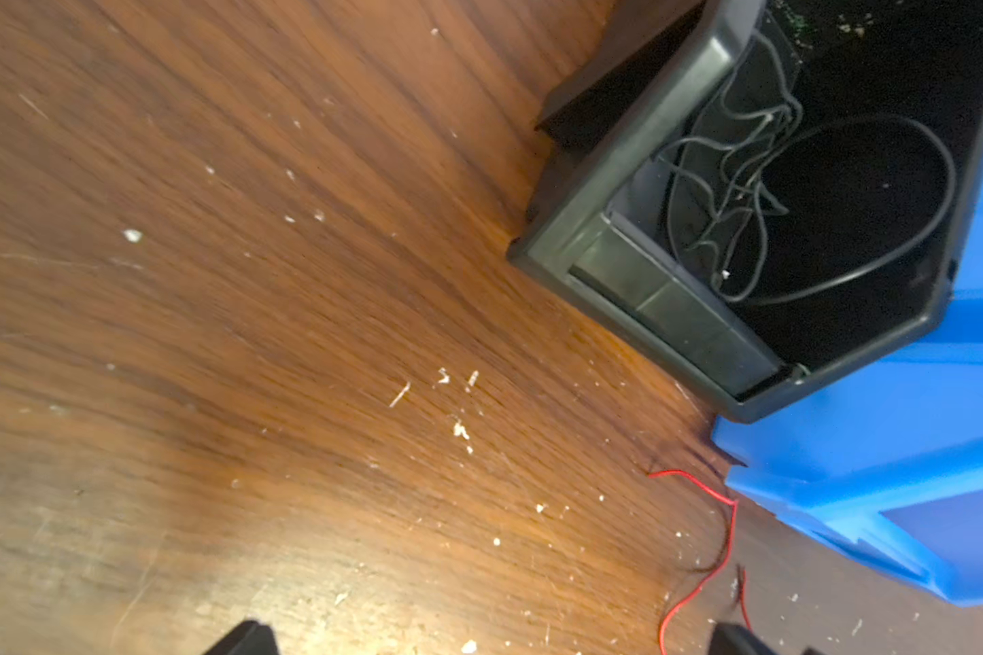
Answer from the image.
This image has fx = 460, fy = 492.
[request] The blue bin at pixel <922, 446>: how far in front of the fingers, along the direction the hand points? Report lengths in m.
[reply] Looks like 0.054 m.
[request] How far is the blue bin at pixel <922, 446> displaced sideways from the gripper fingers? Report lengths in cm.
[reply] Just about 13.5 cm right.
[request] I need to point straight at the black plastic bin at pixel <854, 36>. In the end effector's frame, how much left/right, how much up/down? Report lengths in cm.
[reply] The gripper should go 16.0 cm right and 12.1 cm up.
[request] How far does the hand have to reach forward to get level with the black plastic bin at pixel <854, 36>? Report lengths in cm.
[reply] 17.8 cm.
